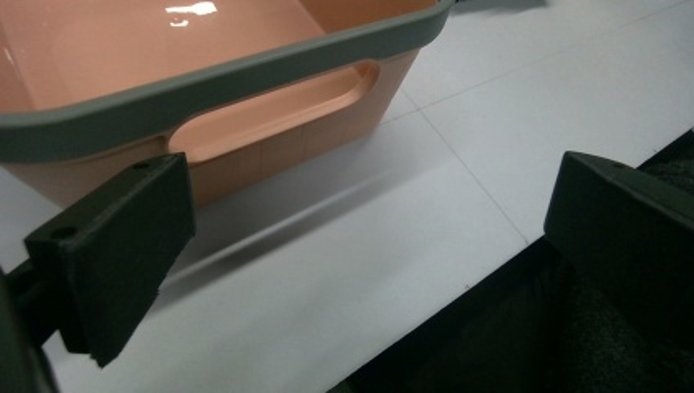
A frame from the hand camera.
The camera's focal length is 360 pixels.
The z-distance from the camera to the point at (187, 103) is 4.0 in.
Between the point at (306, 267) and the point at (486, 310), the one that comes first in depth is the point at (306, 267).
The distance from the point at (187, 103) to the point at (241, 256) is 3.4 in.
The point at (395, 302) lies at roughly 6.7 in from the camera.
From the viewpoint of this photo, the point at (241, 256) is 6.6 in away.
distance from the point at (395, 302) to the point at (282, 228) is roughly 2.6 in
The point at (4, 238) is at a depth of 5.9 in.
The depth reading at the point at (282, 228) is 7.0 in.
